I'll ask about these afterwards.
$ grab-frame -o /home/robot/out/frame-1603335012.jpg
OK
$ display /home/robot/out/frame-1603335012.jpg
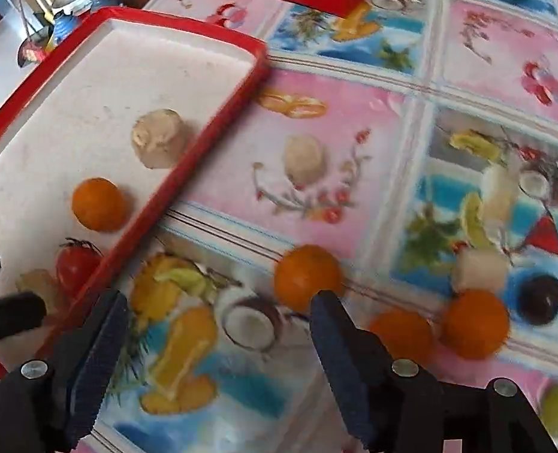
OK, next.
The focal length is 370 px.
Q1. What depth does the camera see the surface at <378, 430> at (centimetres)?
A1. 7.0 centimetres.

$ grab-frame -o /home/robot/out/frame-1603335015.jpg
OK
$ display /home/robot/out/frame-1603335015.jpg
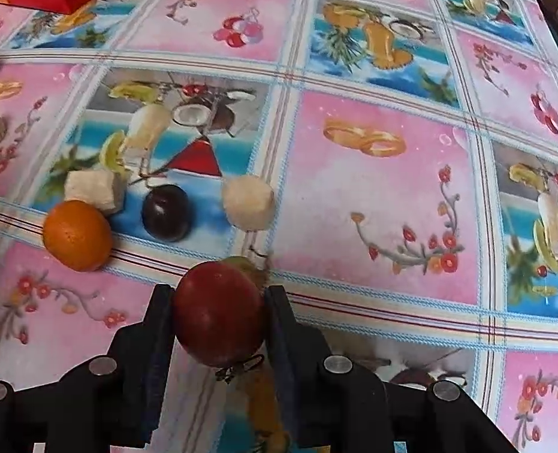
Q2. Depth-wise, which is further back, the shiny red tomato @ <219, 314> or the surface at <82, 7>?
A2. The surface at <82, 7>.

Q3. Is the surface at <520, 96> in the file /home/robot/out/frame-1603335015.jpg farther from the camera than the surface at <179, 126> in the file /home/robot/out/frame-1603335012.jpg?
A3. Yep.

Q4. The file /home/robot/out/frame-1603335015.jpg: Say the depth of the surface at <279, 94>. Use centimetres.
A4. 23.7 centimetres.

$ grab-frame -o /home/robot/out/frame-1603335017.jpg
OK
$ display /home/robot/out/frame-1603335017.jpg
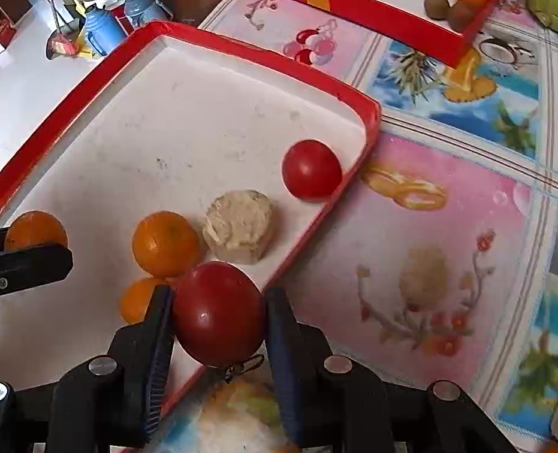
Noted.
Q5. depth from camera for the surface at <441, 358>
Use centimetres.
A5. 16.4 centimetres.

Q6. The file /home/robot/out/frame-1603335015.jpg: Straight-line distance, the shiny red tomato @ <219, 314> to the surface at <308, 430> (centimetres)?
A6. 4.3 centimetres.

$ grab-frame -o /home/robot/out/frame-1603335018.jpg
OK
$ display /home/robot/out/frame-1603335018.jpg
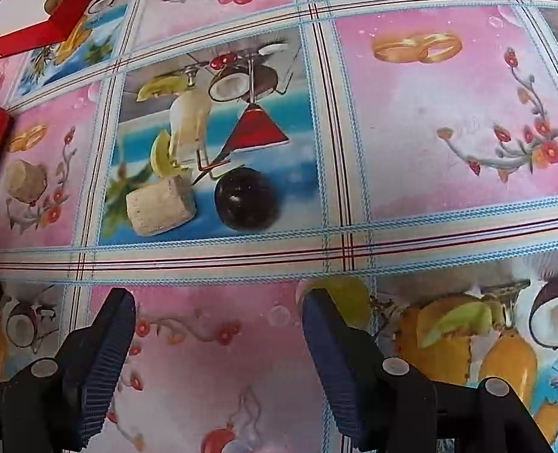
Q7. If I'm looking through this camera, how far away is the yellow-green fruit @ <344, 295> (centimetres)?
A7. 15.3 centimetres.

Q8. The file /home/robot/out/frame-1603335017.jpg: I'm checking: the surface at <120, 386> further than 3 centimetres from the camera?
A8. Yep.

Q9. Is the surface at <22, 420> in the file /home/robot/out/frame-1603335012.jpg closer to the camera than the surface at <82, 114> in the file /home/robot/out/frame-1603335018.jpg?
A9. Yep.

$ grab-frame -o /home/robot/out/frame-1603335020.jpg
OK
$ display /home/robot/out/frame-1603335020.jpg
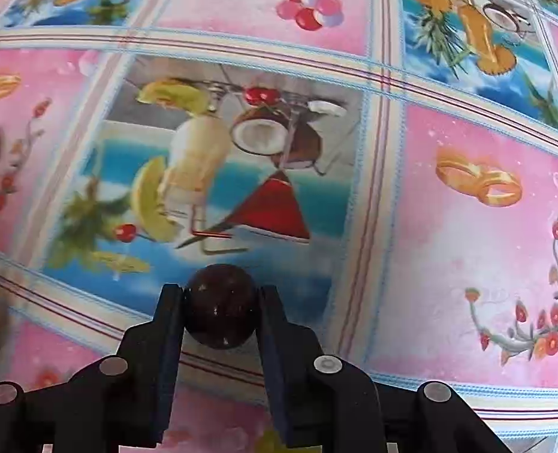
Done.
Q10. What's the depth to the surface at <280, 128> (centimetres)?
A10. 16.6 centimetres.

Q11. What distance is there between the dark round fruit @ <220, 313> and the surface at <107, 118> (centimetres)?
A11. 11.8 centimetres.

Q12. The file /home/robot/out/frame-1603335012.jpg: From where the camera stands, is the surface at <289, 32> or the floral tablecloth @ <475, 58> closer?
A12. The floral tablecloth @ <475, 58>.

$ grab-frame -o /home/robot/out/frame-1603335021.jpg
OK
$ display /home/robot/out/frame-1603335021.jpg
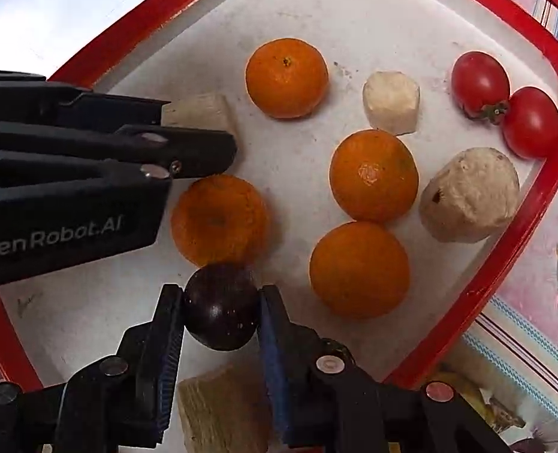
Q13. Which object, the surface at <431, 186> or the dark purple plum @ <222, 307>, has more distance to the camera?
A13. The surface at <431, 186>.

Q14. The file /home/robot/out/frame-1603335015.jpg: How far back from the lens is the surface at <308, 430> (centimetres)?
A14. 7.0 centimetres.

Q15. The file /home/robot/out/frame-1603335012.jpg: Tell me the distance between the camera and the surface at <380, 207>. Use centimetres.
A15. 21.3 centimetres.

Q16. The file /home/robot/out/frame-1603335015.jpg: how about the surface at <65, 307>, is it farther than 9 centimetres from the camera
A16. Yep.

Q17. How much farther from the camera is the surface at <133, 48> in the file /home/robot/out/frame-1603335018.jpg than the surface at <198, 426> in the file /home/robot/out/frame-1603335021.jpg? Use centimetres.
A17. 12.5 centimetres.

